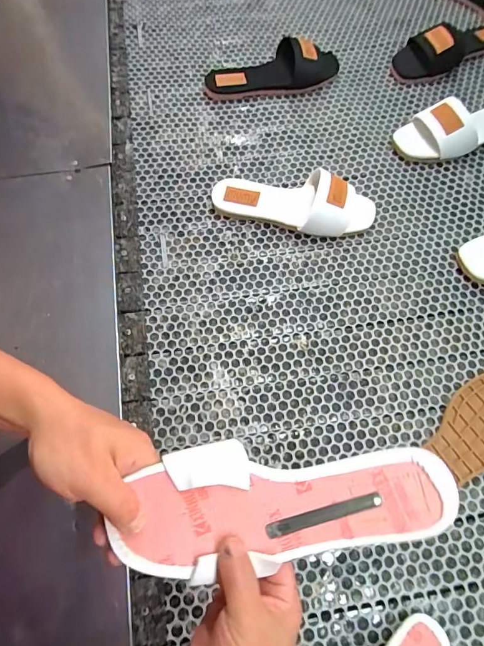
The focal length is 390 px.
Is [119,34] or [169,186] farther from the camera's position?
[119,34]

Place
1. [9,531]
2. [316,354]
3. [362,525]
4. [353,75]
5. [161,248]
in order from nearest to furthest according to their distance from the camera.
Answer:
[362,525], [9,531], [316,354], [161,248], [353,75]

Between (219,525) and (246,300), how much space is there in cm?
34.1

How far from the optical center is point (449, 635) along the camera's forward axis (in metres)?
0.423

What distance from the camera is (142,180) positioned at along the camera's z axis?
0.655 meters

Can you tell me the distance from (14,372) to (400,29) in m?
0.988

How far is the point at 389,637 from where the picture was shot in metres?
0.414

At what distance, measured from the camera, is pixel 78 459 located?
27.2 cm

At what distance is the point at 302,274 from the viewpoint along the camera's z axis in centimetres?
59.6

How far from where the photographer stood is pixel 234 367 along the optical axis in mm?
534

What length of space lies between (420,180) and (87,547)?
2.384 ft

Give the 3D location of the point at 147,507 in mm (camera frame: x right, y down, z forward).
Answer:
(-72, 139, 290)

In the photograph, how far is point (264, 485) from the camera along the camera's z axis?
296 mm

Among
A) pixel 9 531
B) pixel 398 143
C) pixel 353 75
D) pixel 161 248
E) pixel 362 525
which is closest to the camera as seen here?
pixel 362 525

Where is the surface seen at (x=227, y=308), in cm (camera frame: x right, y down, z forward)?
(-2.1, -2.1, 56.8)

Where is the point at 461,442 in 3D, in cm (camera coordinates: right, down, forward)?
(27.2, 14.9, 49.0)

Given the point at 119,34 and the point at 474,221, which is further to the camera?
the point at 119,34

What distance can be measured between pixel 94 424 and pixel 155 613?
268mm

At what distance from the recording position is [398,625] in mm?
420

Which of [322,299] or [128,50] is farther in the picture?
[128,50]

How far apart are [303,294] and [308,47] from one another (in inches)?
19.33

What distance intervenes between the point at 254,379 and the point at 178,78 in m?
0.617

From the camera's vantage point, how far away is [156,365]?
52.9cm
